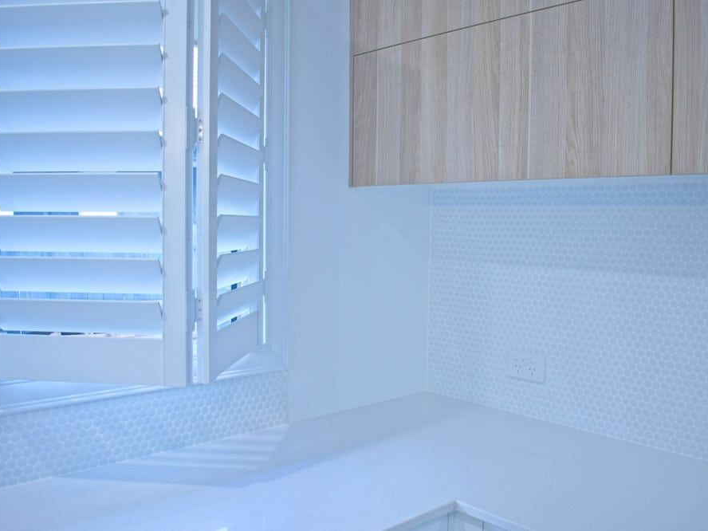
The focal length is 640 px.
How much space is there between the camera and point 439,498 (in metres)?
1.39

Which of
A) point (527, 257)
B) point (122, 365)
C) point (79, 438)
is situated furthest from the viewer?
point (527, 257)

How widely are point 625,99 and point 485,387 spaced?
1.08 meters

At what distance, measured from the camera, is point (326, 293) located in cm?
199

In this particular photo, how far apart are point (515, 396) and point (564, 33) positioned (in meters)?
1.12

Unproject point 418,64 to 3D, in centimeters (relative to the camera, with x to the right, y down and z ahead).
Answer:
(18, -58, 185)

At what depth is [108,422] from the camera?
1.54m

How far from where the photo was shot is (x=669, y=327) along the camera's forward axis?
67.5 inches

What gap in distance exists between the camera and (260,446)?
67.2 inches

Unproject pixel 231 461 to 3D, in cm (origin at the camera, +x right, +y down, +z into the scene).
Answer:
(-31, 49, 161)

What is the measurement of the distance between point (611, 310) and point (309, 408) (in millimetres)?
929

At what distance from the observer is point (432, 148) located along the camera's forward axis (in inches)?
71.7

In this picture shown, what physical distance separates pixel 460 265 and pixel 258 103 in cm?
96

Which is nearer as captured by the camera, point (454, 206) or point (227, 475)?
point (227, 475)

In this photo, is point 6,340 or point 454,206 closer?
point 6,340

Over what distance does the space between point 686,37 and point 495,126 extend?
47 centimetres

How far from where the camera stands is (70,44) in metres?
1.26

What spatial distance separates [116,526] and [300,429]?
0.69 meters

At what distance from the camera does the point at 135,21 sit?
48.7 inches

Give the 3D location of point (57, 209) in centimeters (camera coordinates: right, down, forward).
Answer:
(-59, -11, 128)

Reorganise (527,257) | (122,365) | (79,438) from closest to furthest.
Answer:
(122,365) → (79,438) → (527,257)

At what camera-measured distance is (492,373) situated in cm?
214

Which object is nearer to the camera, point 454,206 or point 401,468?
point 401,468
